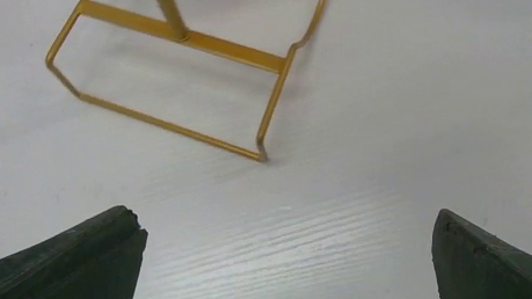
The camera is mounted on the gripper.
Is the gold rack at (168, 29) sitting left or right of the fingertips?
=> left
How much farther forward along the gripper's pointing direction is the gold rack than the fingertips?
=> 191 millimeters
